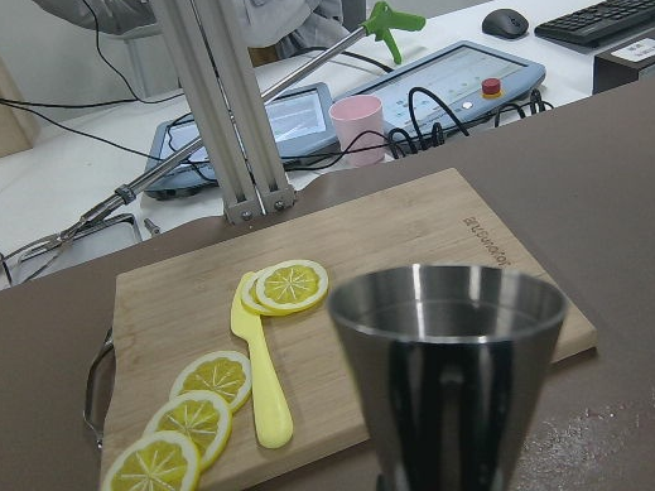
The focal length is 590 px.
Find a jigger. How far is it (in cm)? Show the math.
Pixel: (448, 345)
Edge pixels: (354, 377), (543, 377)
Span in the image = 543 − 354 = 189 px
Actual span ≈ 3.5 cm
Depth = focal length × actual span ÷ span in the image = 590 × 3.5 ÷ 189 = 10.9 cm
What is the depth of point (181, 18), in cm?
47.2
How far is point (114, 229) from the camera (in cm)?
75.5
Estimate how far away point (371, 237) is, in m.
0.510
